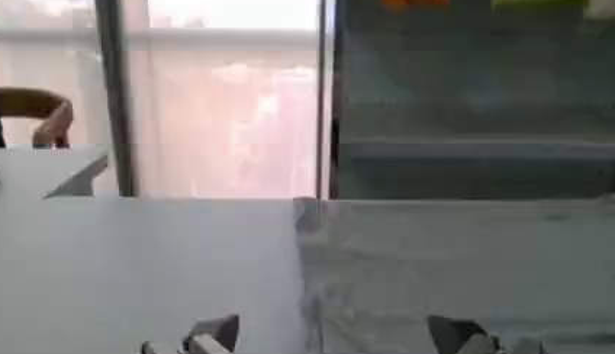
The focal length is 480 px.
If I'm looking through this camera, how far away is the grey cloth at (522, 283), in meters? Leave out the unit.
0.37
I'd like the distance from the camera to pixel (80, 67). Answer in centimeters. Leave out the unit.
163
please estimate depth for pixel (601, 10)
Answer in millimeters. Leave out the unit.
974
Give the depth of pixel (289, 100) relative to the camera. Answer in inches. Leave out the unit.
64
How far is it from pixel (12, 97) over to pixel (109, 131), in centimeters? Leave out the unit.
31
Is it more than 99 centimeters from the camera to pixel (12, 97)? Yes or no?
yes
